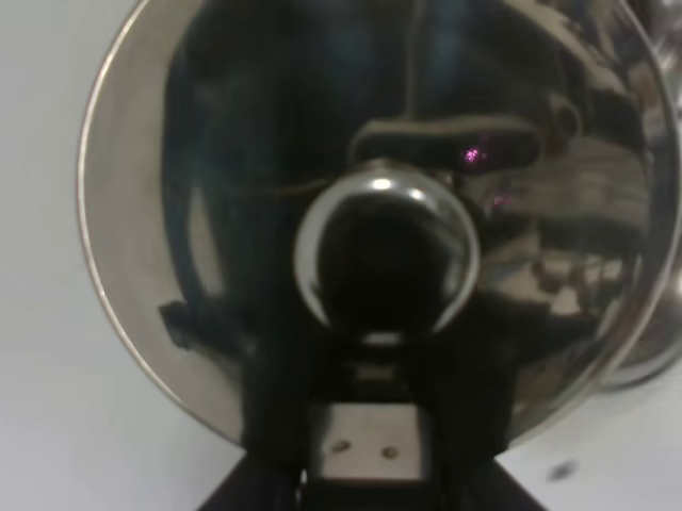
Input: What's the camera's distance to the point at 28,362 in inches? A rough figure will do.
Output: 16 in
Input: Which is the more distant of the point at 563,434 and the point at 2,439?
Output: the point at 2,439
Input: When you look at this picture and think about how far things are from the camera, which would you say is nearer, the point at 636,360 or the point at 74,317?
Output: the point at 636,360
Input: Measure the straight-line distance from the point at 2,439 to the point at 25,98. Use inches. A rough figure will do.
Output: 9 in
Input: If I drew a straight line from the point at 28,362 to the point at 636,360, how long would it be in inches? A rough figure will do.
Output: 14 in
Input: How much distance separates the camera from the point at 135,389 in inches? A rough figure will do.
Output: 17 in
